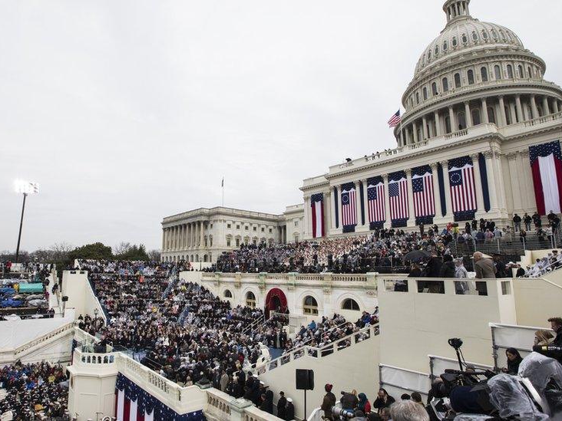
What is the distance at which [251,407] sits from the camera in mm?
10804

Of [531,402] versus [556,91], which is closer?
[531,402]

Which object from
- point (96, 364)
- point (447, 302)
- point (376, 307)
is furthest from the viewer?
point (376, 307)

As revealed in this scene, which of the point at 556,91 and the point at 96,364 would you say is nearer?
the point at 96,364

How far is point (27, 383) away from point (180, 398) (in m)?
17.0

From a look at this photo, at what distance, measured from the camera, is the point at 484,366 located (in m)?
10.7

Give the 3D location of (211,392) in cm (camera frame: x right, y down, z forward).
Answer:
(-245, 635, 1255)

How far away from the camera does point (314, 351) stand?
1623cm

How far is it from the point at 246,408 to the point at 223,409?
160 centimetres

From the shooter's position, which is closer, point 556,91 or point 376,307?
point 376,307

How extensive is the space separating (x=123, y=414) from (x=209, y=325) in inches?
497

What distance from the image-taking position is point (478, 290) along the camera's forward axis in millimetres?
11836

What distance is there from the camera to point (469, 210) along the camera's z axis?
39.8 m

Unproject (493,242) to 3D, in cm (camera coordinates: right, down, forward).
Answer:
(1273, 197, 2358)

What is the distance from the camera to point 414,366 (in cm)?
1280

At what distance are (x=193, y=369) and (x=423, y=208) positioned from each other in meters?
33.4

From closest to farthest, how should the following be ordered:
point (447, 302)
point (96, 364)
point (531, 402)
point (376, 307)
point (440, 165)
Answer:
point (531, 402) → point (447, 302) → point (96, 364) → point (376, 307) → point (440, 165)

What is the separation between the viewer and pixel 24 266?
41.1m

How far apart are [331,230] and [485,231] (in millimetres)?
26145

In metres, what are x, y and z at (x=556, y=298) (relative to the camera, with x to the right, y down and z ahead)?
(8.24, 2.68, 11.95)

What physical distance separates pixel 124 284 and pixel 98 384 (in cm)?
2169

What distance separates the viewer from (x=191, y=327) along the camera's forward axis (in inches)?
1109

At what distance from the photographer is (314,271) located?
98.8 ft
